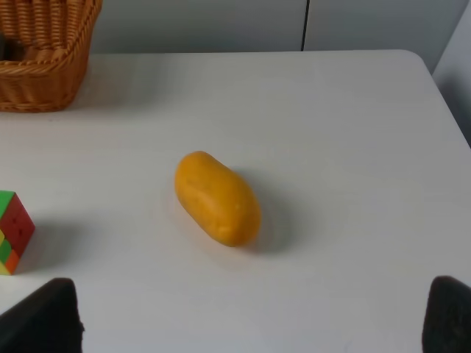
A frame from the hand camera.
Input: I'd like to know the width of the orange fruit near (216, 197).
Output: Probably around 6.1 cm.
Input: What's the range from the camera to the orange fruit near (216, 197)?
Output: It's roughly 41.1 cm from the lens.
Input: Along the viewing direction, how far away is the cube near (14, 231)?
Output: 40.9 cm.
